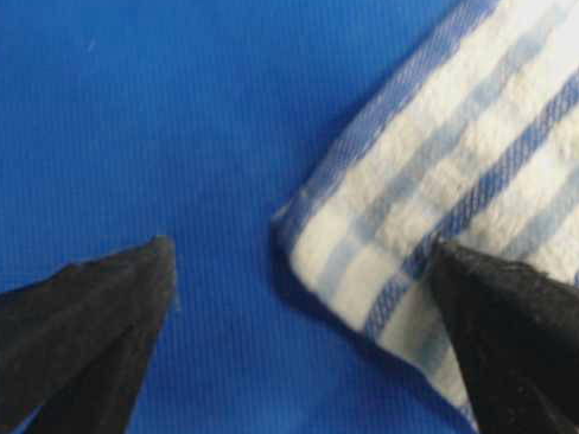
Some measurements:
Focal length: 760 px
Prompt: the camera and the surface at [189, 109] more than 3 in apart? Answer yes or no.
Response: yes

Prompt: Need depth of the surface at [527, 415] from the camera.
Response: 5.0 in

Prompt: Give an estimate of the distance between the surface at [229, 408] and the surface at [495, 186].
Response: 2.7 in

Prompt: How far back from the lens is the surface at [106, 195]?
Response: 6.1 in

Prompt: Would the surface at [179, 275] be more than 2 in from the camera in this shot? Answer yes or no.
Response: yes

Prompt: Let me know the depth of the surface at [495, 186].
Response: 5.8 in

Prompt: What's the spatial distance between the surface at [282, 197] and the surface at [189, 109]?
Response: 1.0 in

